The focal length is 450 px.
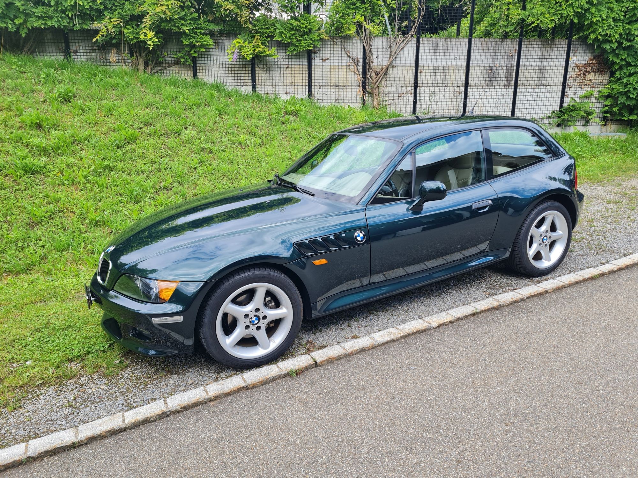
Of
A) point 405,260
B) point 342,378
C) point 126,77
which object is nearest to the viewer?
point 342,378

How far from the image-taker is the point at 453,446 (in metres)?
2.33

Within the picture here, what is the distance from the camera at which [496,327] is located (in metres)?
3.53

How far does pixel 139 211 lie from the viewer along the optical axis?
5.99 meters

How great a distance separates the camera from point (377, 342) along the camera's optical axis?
3.34 meters

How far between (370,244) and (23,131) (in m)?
6.11

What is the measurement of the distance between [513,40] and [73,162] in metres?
11.2

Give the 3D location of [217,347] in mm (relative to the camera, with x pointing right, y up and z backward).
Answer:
(-664, -710, -2941)

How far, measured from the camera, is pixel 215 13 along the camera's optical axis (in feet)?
32.9

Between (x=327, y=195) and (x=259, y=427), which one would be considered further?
(x=327, y=195)

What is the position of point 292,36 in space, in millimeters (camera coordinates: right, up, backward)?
(-621, 4660, -10398)

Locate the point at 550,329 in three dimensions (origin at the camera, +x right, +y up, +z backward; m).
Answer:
(1.77, -0.70, -3.45)

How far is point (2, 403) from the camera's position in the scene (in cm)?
282

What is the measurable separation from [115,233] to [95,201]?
2.47 feet

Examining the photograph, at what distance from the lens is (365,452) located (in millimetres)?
2316

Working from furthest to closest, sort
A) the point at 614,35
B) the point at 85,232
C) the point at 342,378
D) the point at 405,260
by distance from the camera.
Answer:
the point at 614,35 > the point at 85,232 > the point at 405,260 > the point at 342,378

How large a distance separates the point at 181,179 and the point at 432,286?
4.18 meters

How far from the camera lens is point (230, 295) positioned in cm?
292

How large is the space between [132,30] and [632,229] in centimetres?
959

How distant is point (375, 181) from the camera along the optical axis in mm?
3576

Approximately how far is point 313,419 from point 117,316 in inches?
56.7

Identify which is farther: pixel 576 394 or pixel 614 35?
pixel 614 35
